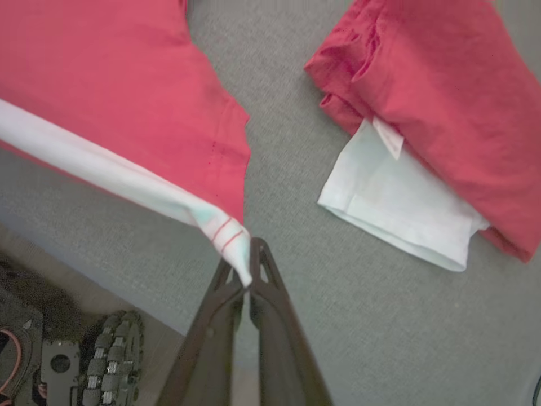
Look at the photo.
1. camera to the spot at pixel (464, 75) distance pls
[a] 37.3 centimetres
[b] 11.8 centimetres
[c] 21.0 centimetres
c
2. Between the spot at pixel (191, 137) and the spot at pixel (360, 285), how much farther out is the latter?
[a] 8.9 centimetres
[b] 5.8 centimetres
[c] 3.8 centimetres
b
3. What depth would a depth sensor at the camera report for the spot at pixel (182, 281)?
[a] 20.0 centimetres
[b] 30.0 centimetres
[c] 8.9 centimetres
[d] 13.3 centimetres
a
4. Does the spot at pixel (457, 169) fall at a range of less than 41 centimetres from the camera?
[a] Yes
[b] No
a
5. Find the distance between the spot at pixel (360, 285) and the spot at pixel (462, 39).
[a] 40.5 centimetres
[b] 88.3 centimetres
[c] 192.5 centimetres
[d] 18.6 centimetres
d
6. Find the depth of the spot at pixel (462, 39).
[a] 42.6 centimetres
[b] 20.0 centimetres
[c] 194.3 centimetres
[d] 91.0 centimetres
b
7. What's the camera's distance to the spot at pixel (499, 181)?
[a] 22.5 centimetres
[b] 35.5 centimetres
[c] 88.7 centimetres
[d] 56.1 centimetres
a
